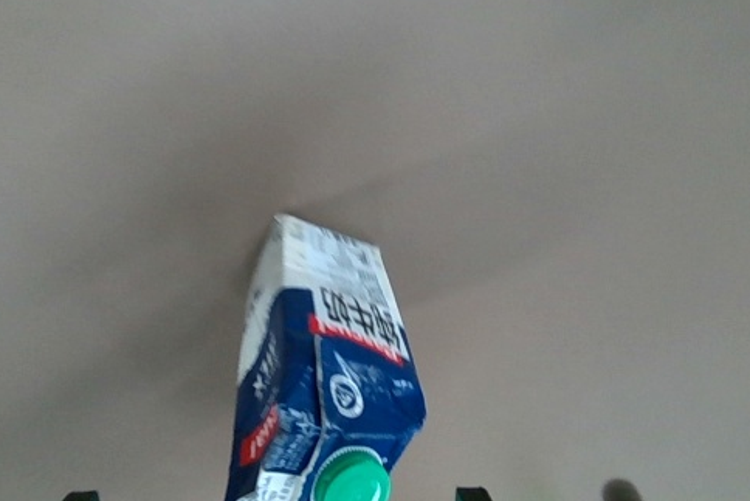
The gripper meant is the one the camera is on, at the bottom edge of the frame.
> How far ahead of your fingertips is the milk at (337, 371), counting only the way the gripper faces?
Looks like 9.0 cm.
